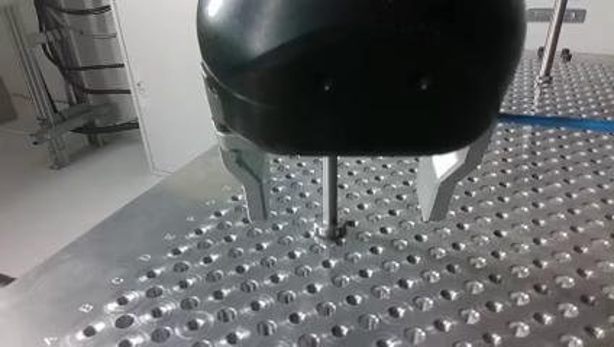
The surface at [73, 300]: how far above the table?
0.0 cm

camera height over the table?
15.0 cm

